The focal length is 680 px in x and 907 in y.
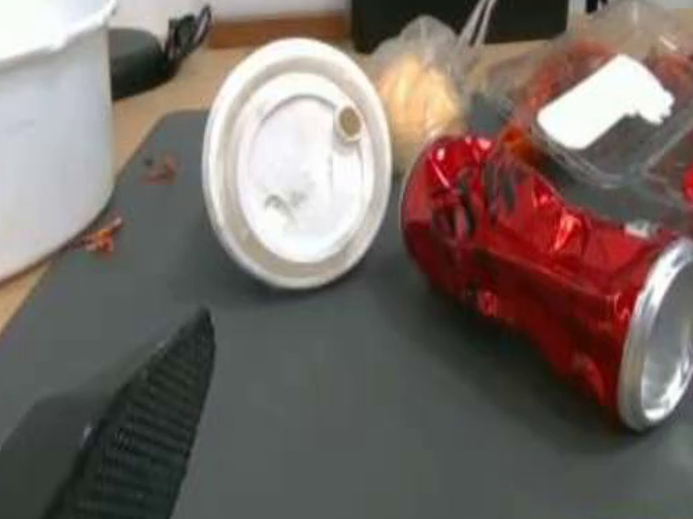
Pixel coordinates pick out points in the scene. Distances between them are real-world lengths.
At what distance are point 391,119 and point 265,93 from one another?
0.13m

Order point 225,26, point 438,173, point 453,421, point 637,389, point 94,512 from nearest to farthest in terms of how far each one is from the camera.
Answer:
point 94,512, point 637,389, point 453,421, point 438,173, point 225,26

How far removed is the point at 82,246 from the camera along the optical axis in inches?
15.85

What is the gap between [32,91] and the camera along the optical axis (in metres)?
0.35

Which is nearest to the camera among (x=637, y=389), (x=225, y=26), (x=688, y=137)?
(x=637, y=389)

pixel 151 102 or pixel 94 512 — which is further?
pixel 151 102

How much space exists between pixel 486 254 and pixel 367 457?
7.5 cm

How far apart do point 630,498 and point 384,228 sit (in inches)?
7.64

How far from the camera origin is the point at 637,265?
226mm

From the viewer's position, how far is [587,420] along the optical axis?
24.7 centimetres

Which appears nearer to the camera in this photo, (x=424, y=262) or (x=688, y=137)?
(x=424, y=262)

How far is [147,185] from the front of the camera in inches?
18.29

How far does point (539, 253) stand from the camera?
265 millimetres

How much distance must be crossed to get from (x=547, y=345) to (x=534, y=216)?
0.04 m

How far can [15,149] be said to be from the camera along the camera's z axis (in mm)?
354

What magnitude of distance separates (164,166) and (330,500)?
0.30 meters

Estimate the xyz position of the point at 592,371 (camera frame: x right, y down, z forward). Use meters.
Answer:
(0.089, 0.031, 0.236)

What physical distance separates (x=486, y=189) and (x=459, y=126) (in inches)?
5.42

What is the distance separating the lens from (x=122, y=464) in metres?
0.09

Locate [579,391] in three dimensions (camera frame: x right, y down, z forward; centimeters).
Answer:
(9.2, 3.9, 26.0)

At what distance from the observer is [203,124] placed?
0.55m

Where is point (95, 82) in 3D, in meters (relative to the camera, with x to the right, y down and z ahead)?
(-0.138, -0.074, 0.395)

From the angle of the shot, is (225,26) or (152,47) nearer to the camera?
(152,47)
